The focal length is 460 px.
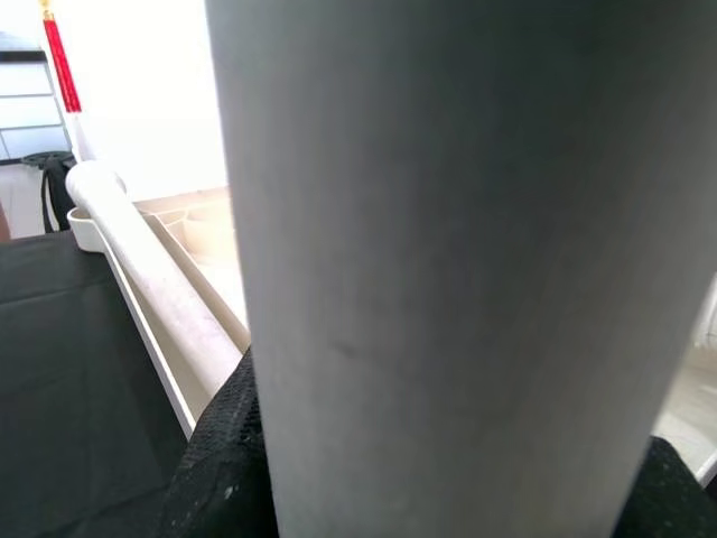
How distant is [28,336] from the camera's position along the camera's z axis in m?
0.345

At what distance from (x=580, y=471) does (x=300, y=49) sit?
2.49 inches

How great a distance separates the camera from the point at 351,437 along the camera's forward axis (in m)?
0.060

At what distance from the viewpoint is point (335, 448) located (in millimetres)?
61

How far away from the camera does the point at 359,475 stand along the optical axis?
6.1cm

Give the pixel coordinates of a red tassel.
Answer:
(59, 57)

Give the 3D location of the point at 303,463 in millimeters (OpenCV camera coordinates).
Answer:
(-8, 27, 63)

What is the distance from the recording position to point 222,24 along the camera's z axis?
5.6 cm

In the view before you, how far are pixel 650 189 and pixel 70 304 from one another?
43.4 cm

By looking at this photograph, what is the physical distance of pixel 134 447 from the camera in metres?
0.253

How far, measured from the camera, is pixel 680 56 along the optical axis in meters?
0.048

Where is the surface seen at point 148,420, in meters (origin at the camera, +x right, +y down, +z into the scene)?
(-0.125, 0.092, 0.269)

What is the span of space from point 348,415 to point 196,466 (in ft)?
0.078

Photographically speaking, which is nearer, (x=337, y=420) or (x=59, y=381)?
(x=337, y=420)

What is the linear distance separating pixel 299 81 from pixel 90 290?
1.372 ft

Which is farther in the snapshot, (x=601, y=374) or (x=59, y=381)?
(x=59, y=381)

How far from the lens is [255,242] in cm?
6.1
